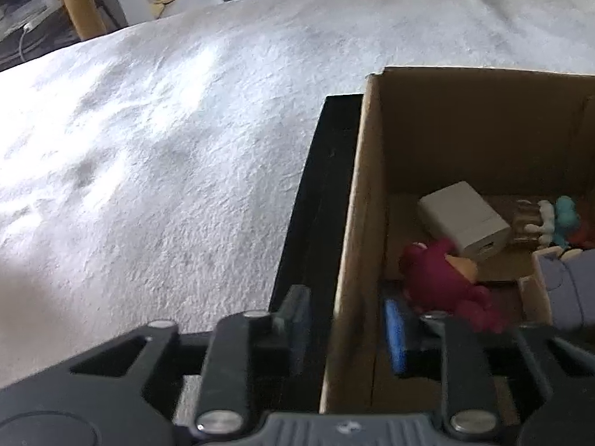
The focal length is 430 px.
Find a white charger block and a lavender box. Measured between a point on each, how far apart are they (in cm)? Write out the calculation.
White charger block: pixel (463, 221), depth ≈ 23.1 cm
Lavender box: pixel (585, 285), depth ≈ 17.4 cm
Gap in the image plane ≈ 5.3 cm
Depth gap = 23.1 - 17.4 = 5.7 cm
Straight-line distance = √(gap in the image plane² + depth gap²) = √(5.3² + 5.7²) = 7.8 cm
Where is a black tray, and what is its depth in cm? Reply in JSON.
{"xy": [306, 200], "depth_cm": 26.9}
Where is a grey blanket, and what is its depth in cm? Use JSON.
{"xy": [178, 131], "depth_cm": 40.0}
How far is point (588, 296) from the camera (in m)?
0.171
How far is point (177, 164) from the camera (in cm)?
35.8
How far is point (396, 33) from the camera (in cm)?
48.7
